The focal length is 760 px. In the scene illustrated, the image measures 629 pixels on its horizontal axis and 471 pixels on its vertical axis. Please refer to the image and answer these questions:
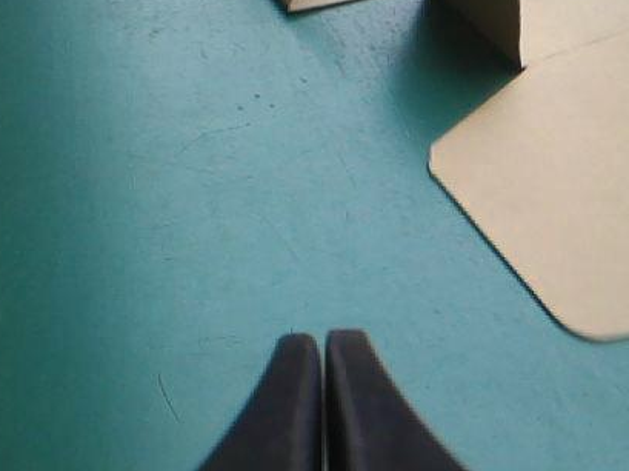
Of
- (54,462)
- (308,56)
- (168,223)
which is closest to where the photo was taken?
(54,462)

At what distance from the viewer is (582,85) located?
0.432m

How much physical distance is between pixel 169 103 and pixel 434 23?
17.5 centimetres

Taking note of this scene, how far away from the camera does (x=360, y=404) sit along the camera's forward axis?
0.307 ft

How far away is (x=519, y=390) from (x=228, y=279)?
12.7cm

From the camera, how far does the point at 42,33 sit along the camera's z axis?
42.3 centimetres

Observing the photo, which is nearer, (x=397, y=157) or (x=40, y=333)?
(x=40, y=333)

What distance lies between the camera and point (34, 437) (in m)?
0.278

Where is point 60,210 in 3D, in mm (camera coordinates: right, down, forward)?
(-114, -12, 343)

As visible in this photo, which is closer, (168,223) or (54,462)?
(54,462)

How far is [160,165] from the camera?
0.366 meters

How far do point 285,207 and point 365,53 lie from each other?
13.1cm

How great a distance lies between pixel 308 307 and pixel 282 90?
5.56 inches

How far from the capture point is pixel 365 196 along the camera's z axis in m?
0.365

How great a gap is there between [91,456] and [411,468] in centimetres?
22.1

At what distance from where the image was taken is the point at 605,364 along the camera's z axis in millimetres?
317

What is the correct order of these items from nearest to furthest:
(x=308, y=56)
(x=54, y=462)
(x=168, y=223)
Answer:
(x=54, y=462)
(x=168, y=223)
(x=308, y=56)

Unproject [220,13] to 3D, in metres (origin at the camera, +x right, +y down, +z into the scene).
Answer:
(-0.056, -0.134, 0.450)

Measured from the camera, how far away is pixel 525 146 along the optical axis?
15.57 inches

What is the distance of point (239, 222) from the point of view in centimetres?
34.8

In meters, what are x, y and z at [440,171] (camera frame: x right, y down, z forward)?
(0.063, -0.032, 0.379)

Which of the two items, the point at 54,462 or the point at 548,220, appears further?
the point at 548,220

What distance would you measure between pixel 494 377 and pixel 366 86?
0.599 ft
